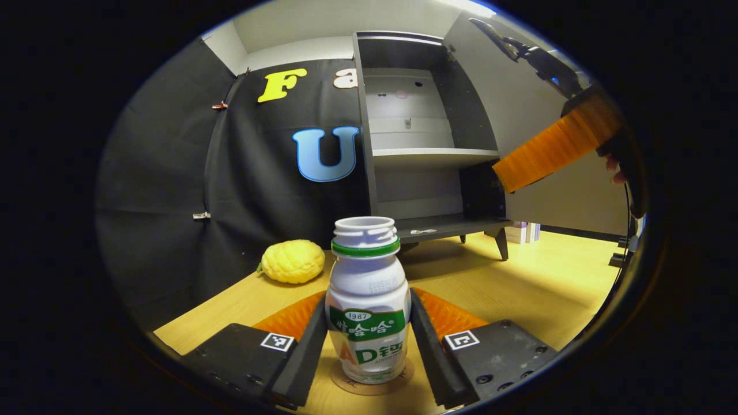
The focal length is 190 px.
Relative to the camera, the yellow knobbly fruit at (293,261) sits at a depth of 412 millimetres.
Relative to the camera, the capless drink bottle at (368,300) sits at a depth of 94 millimetres.
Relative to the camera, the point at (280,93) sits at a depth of 778 millimetres.
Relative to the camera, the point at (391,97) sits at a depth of 644 millimetres.
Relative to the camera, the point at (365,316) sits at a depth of 91 millimetres.
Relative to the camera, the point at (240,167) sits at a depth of 768 millimetres.
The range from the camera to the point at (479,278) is 356 millimetres.
